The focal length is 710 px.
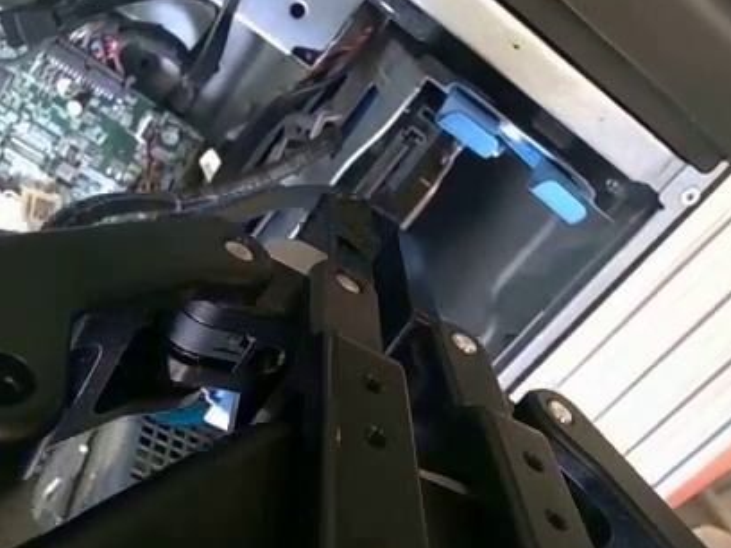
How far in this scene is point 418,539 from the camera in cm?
7.1

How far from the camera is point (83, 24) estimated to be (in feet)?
0.905

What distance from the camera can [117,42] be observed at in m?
0.275

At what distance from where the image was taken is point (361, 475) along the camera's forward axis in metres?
0.075

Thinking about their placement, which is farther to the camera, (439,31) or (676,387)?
(676,387)

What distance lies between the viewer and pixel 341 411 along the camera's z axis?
83 millimetres

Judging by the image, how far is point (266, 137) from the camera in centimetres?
23.2

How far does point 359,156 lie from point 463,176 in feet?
0.356

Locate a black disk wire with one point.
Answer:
(154, 201)

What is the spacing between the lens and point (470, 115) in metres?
0.173

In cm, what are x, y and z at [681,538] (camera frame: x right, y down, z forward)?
(4.4, 3.7, 9.9)

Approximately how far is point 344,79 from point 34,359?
175mm

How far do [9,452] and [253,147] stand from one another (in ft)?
0.586

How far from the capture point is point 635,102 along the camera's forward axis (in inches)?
6.49

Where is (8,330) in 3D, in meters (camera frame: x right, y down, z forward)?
(-0.037, 0.006, 0.072)

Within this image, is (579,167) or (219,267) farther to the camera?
(579,167)

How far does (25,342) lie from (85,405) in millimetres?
22

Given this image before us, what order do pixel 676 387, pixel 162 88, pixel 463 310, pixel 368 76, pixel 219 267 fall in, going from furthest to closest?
pixel 676 387 → pixel 162 88 → pixel 463 310 → pixel 368 76 → pixel 219 267
